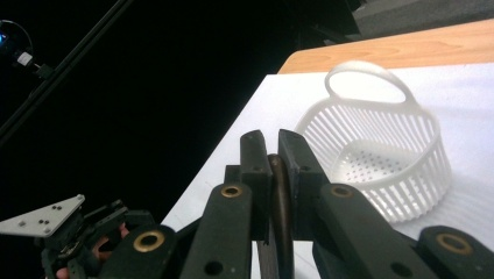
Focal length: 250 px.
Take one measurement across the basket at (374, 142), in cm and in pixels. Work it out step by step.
Physical size ~ 14.4 cm
Opposite edges: (328, 94), (436, 202)
Size in pixels = sqrt((436 - 328)**2 + (202 - 94)**2) = 153 px
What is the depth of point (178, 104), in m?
1.183
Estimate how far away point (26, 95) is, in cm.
86.7
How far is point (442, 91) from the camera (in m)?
0.303
